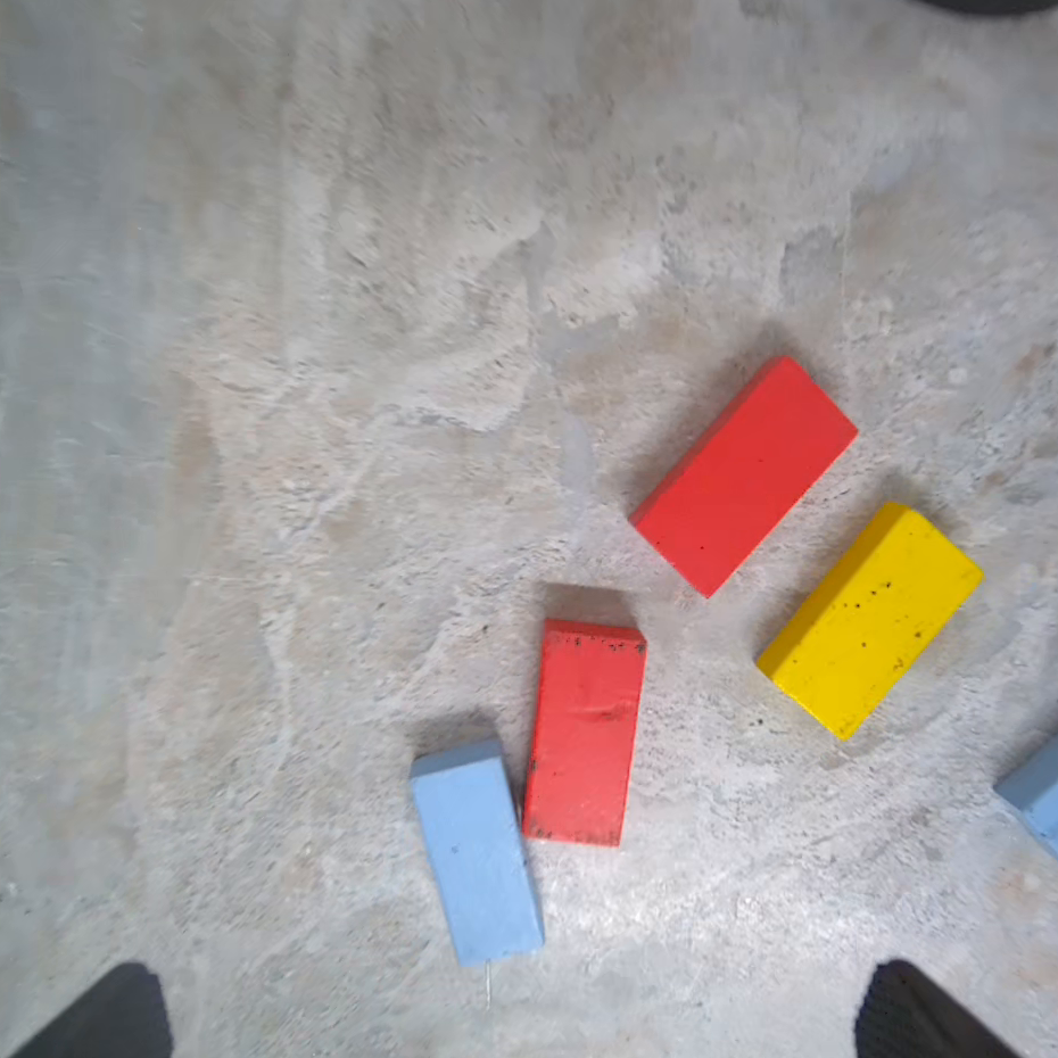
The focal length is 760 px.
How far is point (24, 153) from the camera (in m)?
0.202
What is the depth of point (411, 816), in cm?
23.6
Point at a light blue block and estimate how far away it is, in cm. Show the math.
Location: (480, 854)
Opposite edges: (451, 750), (501, 959)
Apparent span = sqrt((501 - 451)**2 + (959 - 750)**2) = 215 px
Actual span ~ 6.2 cm
Depth = focal length * actual span / apparent span = 760 * 6.2 / 215 = 21.9 cm
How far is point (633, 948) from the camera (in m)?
0.243
